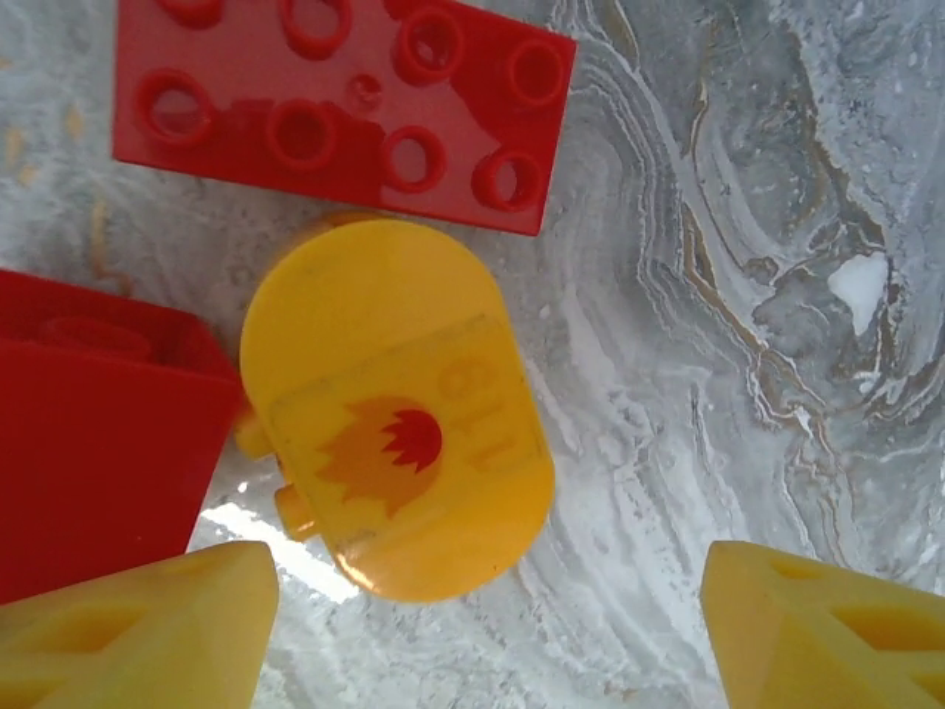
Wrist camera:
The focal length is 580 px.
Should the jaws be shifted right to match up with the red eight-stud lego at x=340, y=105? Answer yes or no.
No
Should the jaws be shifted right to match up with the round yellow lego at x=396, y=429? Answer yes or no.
No
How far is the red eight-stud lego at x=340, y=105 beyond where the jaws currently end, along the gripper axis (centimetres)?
2.1 cm
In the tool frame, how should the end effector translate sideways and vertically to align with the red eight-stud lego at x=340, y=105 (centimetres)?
2.2 cm left, 6.8 cm up
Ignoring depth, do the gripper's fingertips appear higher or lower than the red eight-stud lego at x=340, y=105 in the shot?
Lower
